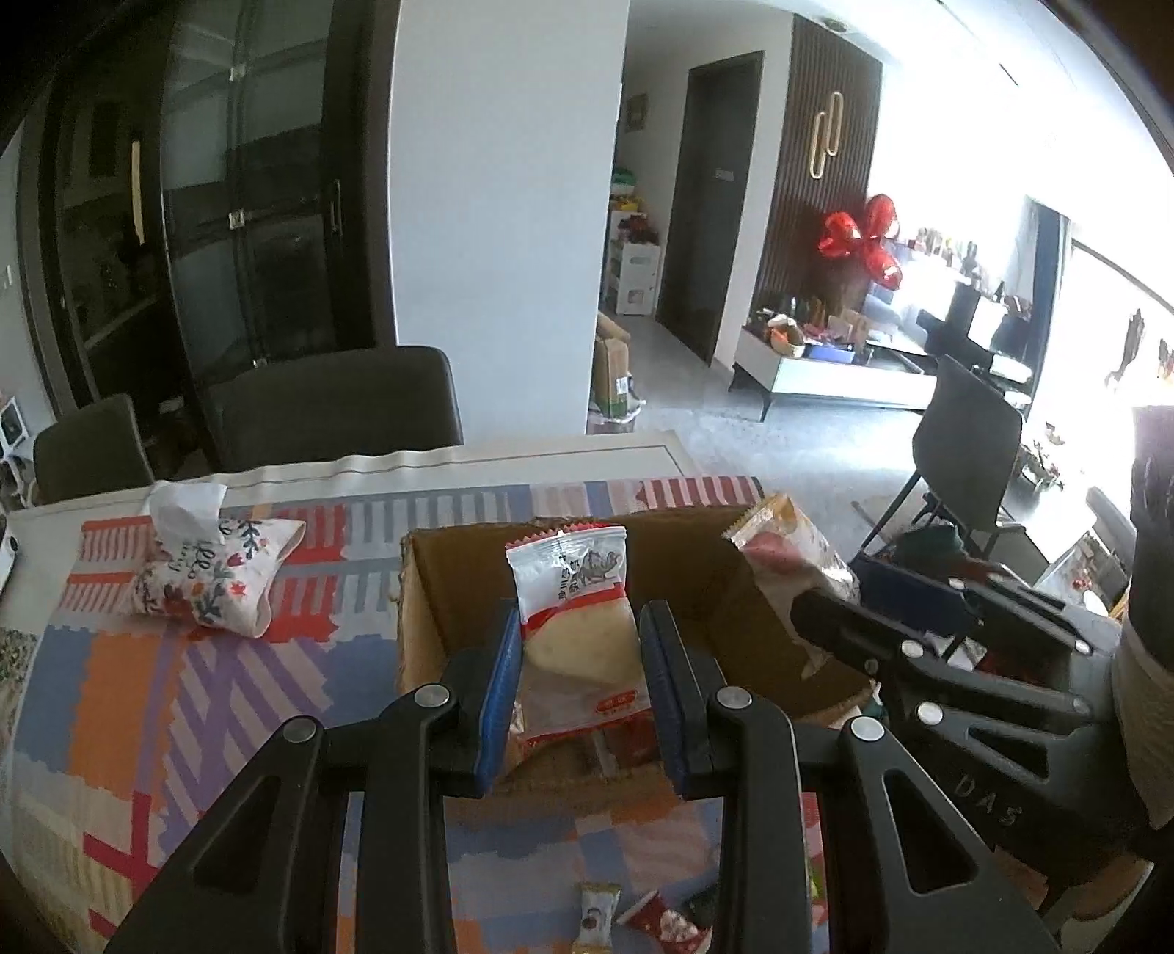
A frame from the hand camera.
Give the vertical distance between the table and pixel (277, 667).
Roughly 0 mm.
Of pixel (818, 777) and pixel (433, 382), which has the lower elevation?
Pixel (433, 382).
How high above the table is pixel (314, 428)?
Roughly 21 mm.
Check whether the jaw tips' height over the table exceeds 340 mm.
No.
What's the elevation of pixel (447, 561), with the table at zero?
Roughly 129 mm.
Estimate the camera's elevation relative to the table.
Roughly 332 mm.
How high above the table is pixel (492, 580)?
Roughly 108 mm.
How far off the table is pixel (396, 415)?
Roughly 24 mm.
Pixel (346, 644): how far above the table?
Roughly 0 mm.
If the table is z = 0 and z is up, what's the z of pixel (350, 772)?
Roughly 251 mm.
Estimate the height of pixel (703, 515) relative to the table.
Roughly 148 mm.
